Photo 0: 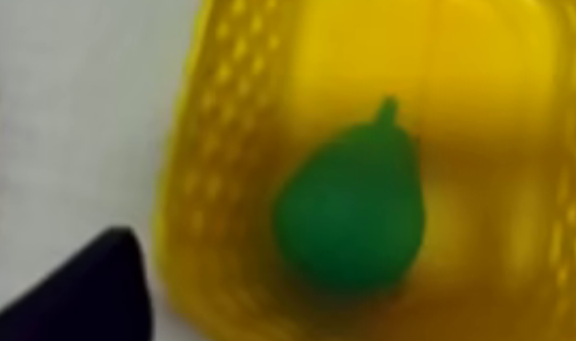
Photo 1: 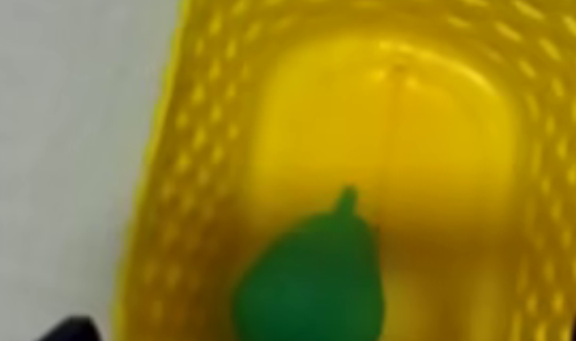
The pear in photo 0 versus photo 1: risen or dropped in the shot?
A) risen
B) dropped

A)

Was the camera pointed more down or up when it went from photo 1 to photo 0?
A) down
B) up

A)

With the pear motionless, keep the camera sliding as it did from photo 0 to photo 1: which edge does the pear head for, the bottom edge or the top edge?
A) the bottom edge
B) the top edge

A)

